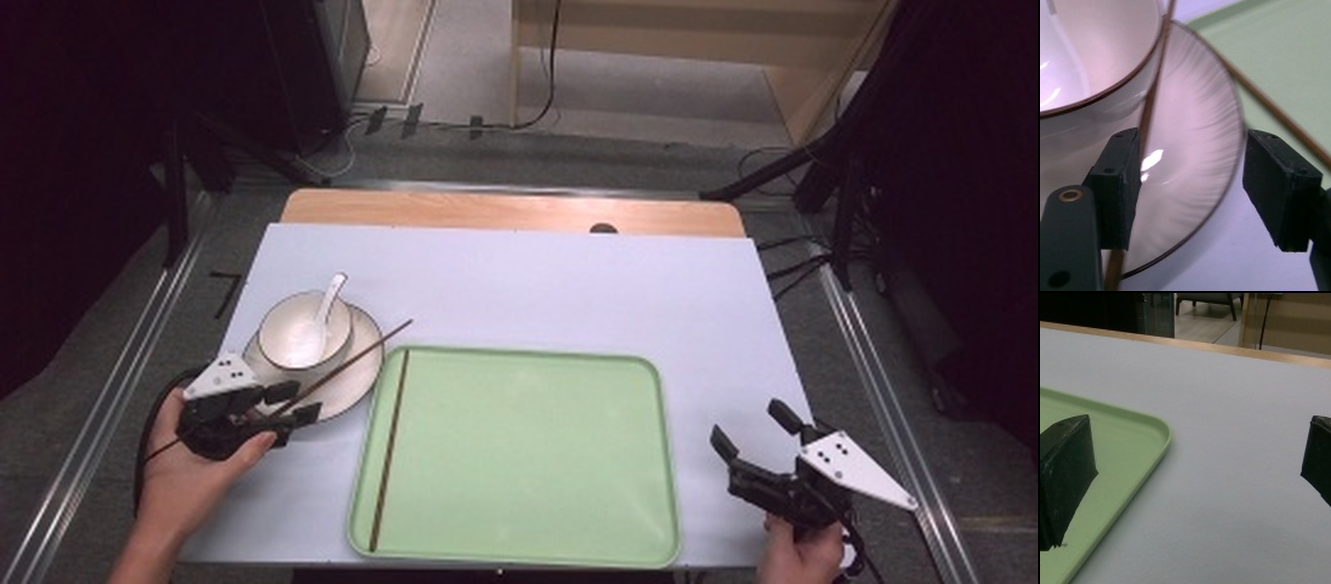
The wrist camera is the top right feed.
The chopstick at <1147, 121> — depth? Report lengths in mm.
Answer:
Maybe 174 millimetres.
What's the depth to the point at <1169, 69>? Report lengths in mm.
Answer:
Depth: 187 millimetres.
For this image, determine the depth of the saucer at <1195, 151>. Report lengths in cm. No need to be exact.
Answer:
I'd estimate 16 centimetres.
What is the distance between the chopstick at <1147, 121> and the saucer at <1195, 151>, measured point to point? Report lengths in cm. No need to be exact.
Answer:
My estimate is 4 centimetres.
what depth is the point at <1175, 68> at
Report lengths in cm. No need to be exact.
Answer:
19 centimetres or so.
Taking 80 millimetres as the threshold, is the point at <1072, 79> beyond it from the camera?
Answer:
yes
